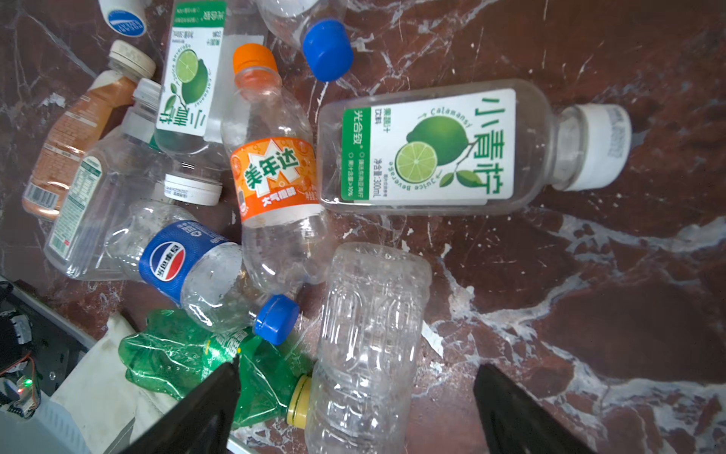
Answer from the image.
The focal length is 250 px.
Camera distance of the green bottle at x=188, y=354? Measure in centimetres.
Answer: Looks like 19.7 cm.
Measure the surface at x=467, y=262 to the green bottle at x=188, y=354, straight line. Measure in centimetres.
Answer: About 21.7 cm.
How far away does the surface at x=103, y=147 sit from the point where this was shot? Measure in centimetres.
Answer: Its depth is about 20.5 cm.
